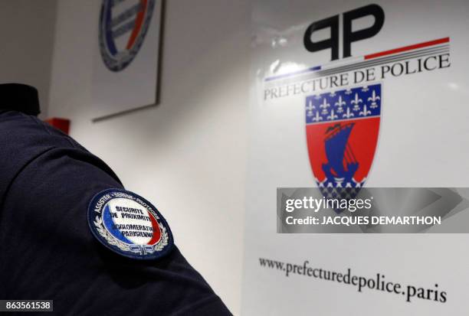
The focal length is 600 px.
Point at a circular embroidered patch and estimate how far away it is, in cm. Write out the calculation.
Pixel: (129, 225)
Edge pixels: (90, 201), (170, 249)
Size in pixels = √((170 - 90)² + (249 - 201)²) = 93 px
True size ≈ 8.5 cm
Distance = focal length · true size / size in pixels = 600 · 8.5 / 93 = 54.8 cm
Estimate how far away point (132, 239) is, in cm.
54.4
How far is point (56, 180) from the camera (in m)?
0.54
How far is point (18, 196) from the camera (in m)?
0.54
